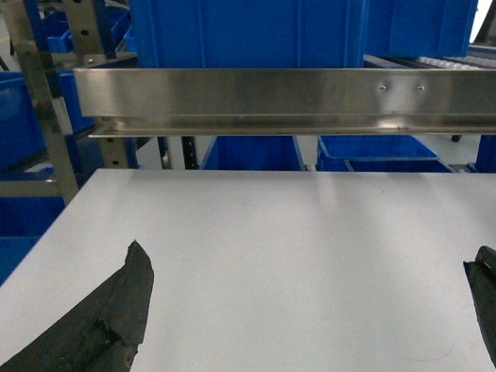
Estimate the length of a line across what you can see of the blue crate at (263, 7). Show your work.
Physical size ≈ 32.3 cm
Endpoints: (131, 7), (365, 7)
Size in pixels = 365 - 131 = 234 px
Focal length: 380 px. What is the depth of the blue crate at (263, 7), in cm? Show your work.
Depth = focal length × physical size / size in pixels = 380 × 32.3 / 234 = 52.5 cm
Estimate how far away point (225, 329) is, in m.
0.377
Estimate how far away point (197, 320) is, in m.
0.386
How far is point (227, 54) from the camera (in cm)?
53.8
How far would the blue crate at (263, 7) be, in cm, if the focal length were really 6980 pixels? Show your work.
Depth = focal length × physical size / size in pixels = 6980 × 32.3 / 234 = 963.5 cm
